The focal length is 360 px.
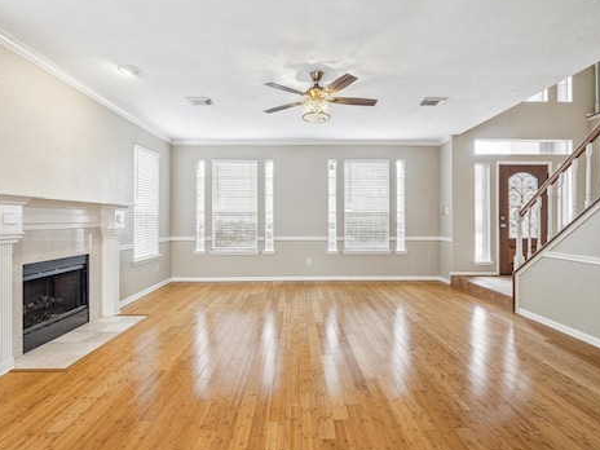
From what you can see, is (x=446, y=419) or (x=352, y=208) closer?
(x=446, y=419)

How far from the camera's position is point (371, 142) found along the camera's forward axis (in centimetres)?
737

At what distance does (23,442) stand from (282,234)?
220 inches

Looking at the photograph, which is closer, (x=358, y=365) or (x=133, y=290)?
(x=358, y=365)

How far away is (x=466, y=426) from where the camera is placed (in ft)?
7.20

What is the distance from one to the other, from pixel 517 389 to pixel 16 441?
10.7ft

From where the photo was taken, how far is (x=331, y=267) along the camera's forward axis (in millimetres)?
7481

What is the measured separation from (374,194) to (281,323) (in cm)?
396

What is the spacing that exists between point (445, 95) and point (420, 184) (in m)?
2.99

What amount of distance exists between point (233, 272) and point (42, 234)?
407 centimetres

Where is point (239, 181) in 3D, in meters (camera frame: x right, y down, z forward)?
(-1.21, -0.87, 7.40)

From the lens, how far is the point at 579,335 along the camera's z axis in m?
3.75

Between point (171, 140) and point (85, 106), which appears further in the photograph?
point (171, 140)

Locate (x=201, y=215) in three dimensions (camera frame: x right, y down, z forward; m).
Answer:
(-1.99, -0.19, 7.38)

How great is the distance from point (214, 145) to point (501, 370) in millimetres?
6190

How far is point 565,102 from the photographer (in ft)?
22.6

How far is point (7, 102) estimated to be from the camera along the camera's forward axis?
3243 mm

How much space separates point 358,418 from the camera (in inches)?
90.1

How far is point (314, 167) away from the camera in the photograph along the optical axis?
741 cm

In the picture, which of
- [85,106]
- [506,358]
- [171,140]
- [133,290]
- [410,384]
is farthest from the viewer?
[171,140]

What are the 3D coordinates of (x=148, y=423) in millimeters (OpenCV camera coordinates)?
(-934, 1221, 2248)

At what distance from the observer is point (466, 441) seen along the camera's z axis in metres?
2.04

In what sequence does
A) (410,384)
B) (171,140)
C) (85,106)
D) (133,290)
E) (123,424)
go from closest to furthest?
(123,424) < (410,384) < (85,106) < (133,290) < (171,140)
